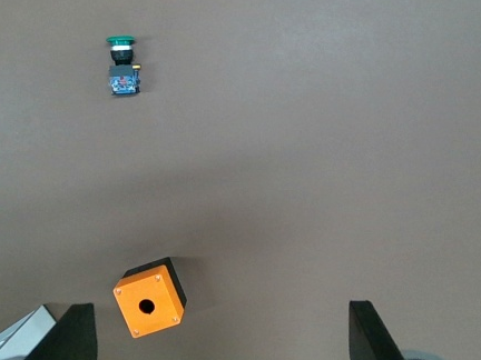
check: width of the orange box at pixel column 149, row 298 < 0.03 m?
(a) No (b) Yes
(a)

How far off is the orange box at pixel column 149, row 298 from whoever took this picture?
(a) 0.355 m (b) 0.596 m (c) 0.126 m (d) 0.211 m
(b)

